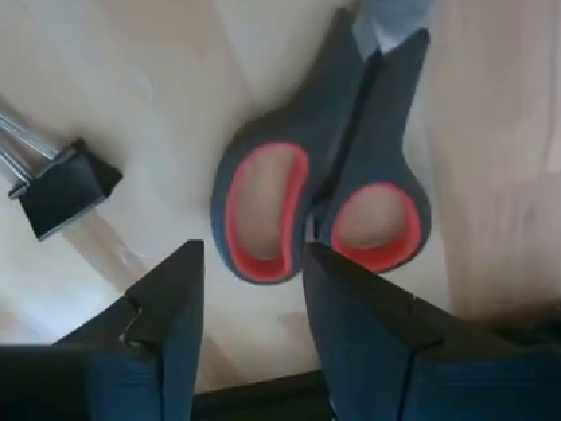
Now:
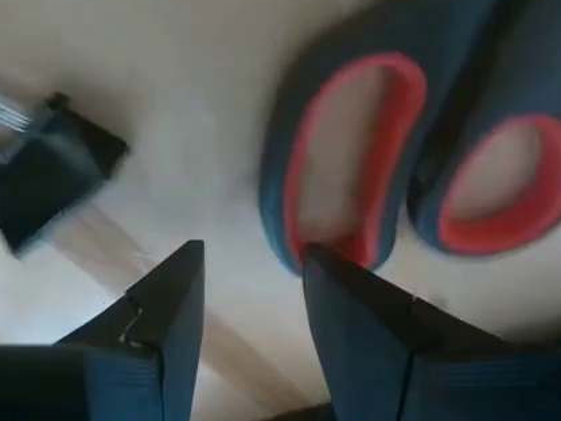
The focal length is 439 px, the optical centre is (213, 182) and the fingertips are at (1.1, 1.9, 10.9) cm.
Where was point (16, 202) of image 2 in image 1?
[42, 204]
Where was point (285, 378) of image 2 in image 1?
[230, 362]
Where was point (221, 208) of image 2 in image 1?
[181, 218]
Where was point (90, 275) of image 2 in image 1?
[86, 259]
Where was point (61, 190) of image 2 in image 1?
[72, 199]
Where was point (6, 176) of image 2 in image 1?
[37, 186]
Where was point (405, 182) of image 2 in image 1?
[303, 222]
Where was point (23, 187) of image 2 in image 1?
[48, 194]
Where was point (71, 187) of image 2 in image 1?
[80, 198]
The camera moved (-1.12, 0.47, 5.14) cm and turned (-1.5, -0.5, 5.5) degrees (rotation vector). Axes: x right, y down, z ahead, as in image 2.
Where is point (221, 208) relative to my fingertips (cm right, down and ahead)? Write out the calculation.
Same point in image 1: (181, 218)
Lens distortion: small
Without the rotation = (181, 218) rotated by (1.5, 0.5, -5.5) degrees = (188, 209)
Parallax in x = 188 − 221 = -33 px
Pixels from centre = 188 − 213 = -25 px
Depth = (focal length × move right − pixels from centre × move ahead) / parallax = (439 × (-1.12) − (-25) × 5.14) / (-33) = (-491.68 − (-128.5)) / (-33) = -363.18 / (-33) = 11.0 cm
Right of the camera = (x − centre x) × depth / focal length = (221 − 213) × 11.0 / 439 = 0.2 cm
Down from the camera = (y − centre y) × depth / focal length = (208 − 182) × 11.0 / 439 = 0.7 cm
From the fingertips = (right, down, depth) − fingertips = (0.2, 0.7, 11.0) − (1.1, 1.9, 10.9) = (-0.9, -1.2, 0.1) cm
Is that point where the fingertips would close? maybe
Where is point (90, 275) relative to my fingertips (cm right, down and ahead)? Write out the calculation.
Same point in image 1: (86, 259)
Lens distortion: small
Without the rotation = (86, 259) rotated by (1.5, 0.5, -5.5) degrees = (98, 259)
Parallax in y = 259 − 275 = -16 px
Pixels from centre = 259 − 182 = 77 px
Depth = (focal length × move down − pixels from centre × move ahead) / parallax = (439 × 0.47 − 77 × 5.14) / (-16) = (206.33 − 395.78) / (-16) = -189.45 / (-16) = 11.8 cm
Right of the camera = (x − centre x) × depth / focal length = (90 − 213) × 11.8 / 439 = -3.3 cm
Down from the camera = (y − centre y) × depth / focal length = (275 − 182) × 11.8 / 439 = 2.5 cm
From the fingertips = (right, down, depth) − fingertips = (-3.3, 2.5, 11.8) − (1.1, 1.9, 10.9) = (-4.4, 0.6, 0.9) cm
Is that point where the fingertips would close? maybe
